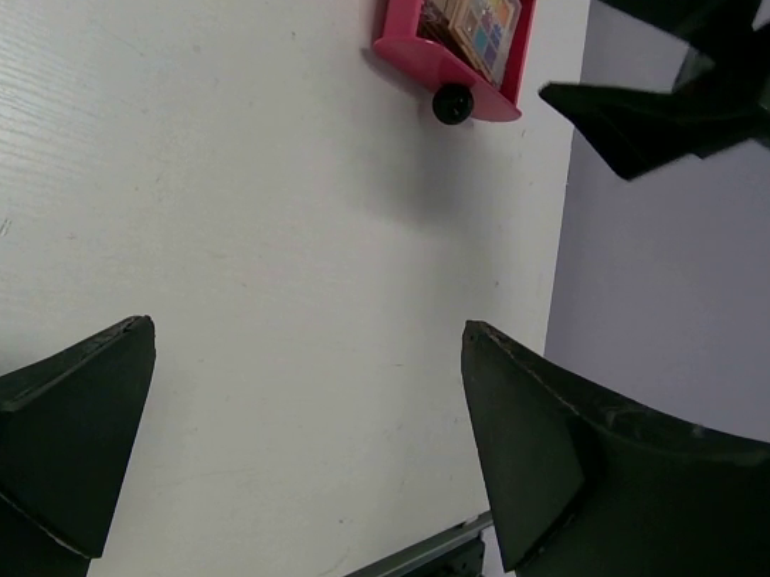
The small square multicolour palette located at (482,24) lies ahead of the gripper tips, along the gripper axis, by 321 mm.
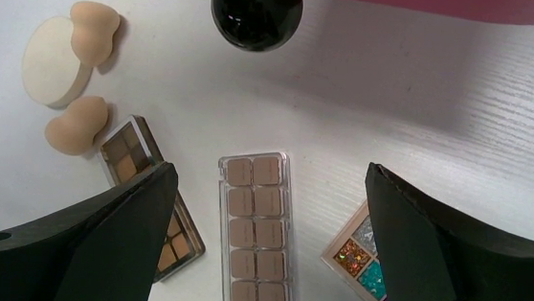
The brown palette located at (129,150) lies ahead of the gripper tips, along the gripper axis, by 105 mm.
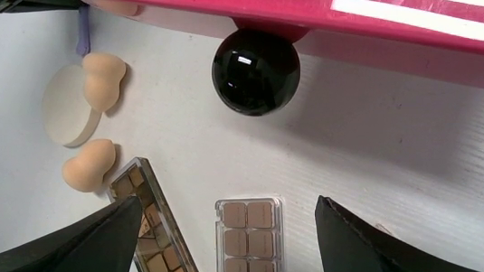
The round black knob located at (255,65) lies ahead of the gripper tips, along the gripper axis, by 15 mm.
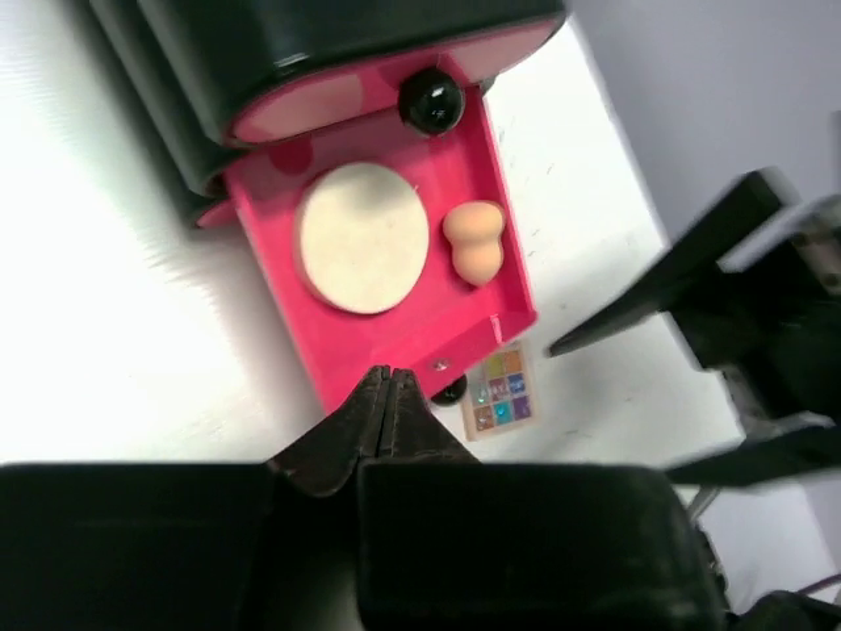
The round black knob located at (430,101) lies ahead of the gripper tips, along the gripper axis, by 136 mm.
